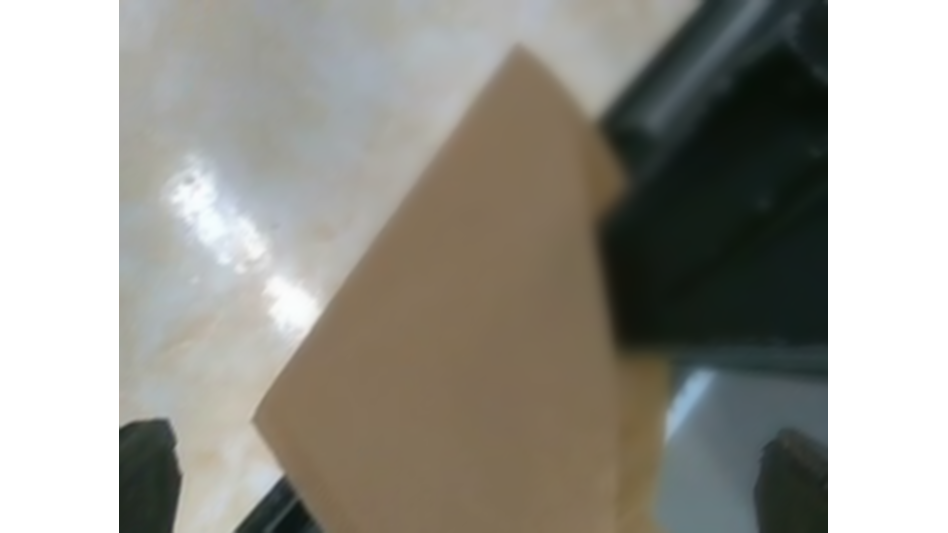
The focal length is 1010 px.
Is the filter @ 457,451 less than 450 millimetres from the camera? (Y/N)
Y.
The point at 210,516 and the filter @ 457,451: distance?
177 millimetres.
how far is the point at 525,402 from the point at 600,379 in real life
16 millimetres.
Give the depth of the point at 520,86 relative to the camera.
222 millimetres.
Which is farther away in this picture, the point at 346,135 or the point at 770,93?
The point at 346,135.
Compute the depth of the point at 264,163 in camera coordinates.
354 millimetres.
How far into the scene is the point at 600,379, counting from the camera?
195 millimetres.
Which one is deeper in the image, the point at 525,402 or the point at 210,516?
The point at 210,516.
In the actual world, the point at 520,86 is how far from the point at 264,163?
156 millimetres.
